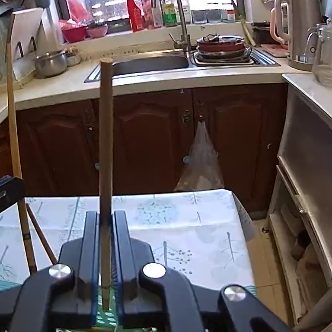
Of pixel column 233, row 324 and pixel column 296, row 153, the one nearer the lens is pixel column 233, row 324.
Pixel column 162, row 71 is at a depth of 0.99 metres.
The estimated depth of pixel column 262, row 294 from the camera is 0.98 metres.
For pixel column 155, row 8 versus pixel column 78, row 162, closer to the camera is pixel column 78, row 162.
